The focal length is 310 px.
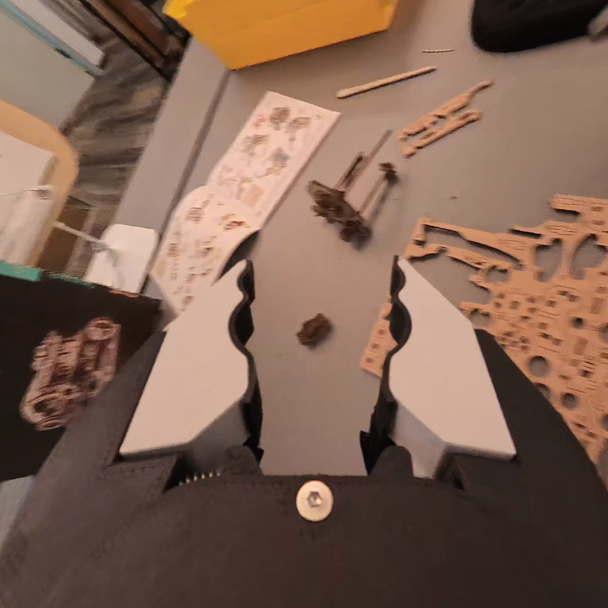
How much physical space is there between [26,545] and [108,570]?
18 mm

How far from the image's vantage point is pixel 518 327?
19.3cm

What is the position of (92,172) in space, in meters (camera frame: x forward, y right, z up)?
(2.741, -1.815, 1.158)

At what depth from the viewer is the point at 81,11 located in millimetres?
3337

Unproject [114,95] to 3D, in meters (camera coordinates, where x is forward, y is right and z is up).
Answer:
(2.936, -1.778, 1.988)

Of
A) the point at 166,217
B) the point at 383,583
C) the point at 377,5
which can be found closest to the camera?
the point at 383,583

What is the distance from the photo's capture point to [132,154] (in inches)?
93.82

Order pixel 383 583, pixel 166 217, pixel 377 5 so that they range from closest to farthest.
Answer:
pixel 383 583
pixel 377 5
pixel 166 217

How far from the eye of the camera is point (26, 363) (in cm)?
31.6

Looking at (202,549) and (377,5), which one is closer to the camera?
(202,549)

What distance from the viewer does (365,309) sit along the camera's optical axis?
0.258m

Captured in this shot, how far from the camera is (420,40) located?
28.7 cm

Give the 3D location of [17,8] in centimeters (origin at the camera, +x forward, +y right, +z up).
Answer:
(274.1, -249.8, 261.0)

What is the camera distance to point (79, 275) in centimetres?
242.5

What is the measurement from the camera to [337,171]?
0.309 metres

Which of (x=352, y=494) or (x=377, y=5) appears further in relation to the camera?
(x=377, y=5)

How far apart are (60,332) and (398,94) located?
0.417 m

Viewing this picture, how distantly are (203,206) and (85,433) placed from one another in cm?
37.2

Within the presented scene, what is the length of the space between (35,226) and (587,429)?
50.2 cm

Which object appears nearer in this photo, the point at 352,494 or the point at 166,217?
the point at 352,494

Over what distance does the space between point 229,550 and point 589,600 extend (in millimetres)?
52

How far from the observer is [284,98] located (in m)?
0.381

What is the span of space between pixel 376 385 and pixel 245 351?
17.6 cm
